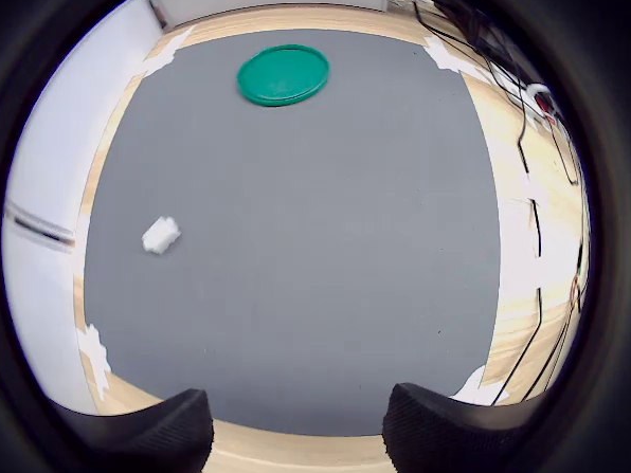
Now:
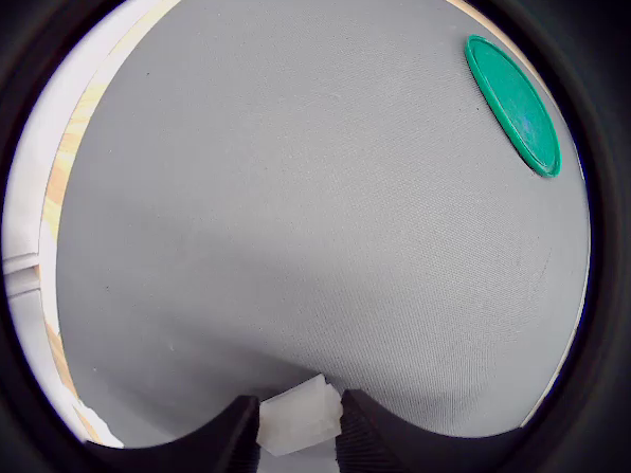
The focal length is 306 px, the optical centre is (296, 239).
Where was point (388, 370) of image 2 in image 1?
[199, 213]
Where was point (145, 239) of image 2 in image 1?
[127, 197]
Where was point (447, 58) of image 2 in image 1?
[222, 91]
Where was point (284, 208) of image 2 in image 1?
[162, 171]
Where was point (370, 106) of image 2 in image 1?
[185, 131]
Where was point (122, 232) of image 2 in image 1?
[119, 198]
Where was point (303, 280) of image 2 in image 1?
[168, 189]
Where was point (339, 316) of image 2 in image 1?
[178, 196]
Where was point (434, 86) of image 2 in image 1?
[211, 110]
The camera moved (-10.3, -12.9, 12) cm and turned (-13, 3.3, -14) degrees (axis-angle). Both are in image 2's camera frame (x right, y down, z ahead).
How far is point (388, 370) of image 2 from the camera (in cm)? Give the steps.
Match in image 1: (199, 213)
Lens distortion: too large to triangulate
Depth ≈ 8.4 cm
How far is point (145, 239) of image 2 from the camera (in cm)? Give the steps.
Match in image 1: (127, 197)
Lens distortion: too large to triangulate
Depth ≈ 8.6 cm
